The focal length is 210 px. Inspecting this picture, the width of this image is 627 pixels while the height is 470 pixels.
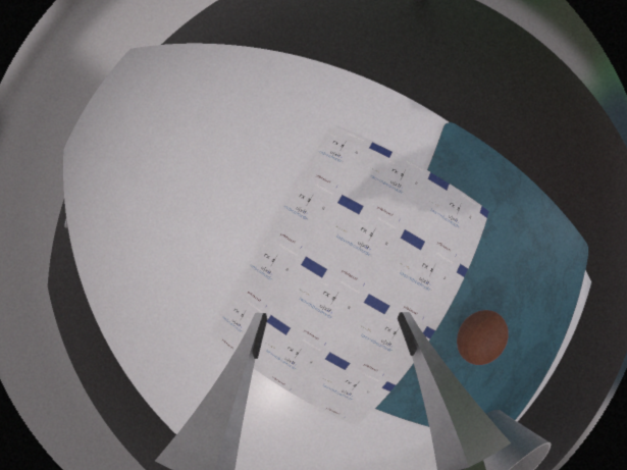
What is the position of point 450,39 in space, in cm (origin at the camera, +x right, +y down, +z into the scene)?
(126.0, -177.6, 106.9)

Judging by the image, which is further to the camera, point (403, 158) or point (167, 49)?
point (167, 49)

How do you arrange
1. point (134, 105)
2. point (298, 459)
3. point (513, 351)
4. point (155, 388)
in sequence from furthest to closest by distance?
point (134, 105) > point (155, 388) > point (298, 459) > point (513, 351)

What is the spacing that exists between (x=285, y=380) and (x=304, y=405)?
4.2 centimetres

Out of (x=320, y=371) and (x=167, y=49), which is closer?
(x=320, y=371)

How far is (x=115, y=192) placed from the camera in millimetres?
304

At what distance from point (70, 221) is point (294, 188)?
75.7 cm

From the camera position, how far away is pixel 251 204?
24.0cm

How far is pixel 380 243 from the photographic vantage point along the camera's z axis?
208 mm

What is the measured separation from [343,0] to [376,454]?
3149 mm

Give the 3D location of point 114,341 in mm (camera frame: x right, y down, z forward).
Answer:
(-406, 220, 264)

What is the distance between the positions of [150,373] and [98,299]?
0.219 m

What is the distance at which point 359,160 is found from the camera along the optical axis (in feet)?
0.729

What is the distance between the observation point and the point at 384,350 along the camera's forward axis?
0.192 meters

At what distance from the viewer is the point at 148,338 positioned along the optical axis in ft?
0.809

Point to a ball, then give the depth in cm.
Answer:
[482,337], 13.2 cm

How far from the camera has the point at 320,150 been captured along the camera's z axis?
23.1 centimetres

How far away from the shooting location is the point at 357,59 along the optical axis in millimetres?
1162
